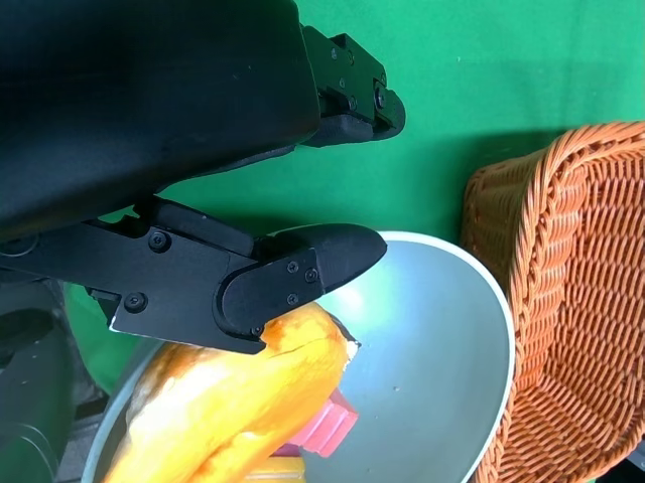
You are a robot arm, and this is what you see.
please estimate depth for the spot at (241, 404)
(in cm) 13 centimetres.
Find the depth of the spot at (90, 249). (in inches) 3 inches.
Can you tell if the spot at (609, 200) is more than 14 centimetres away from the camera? Yep.
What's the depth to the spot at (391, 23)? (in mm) 198 millimetres.
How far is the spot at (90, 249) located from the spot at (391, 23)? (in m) 0.18 metres.
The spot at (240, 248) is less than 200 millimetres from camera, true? Yep.
